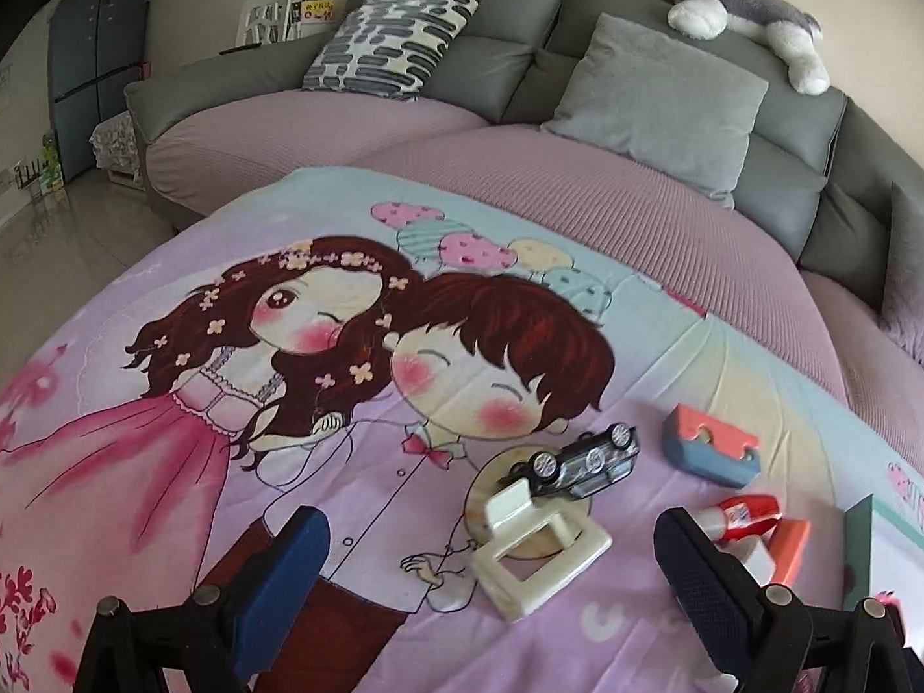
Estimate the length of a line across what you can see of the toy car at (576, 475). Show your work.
Real span ≈ 2.6 cm
Endpoints: (564, 447), (585, 497)
Span in pixels = √((585 − 564)² + (497 − 447)²) = 54 px
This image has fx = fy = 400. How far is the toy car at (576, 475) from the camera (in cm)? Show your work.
Distance from the camera = focal length × real span ÷ span in pixels = 400 × 2.6 ÷ 54 = 19.3 cm
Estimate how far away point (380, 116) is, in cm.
61.2
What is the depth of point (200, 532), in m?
0.141
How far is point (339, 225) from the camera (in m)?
0.296
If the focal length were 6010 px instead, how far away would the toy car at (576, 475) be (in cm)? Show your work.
Distance from the camera = focal length × real span ÷ span in pixels = 6010 × 2.6 ÷ 54 = 289.4 cm
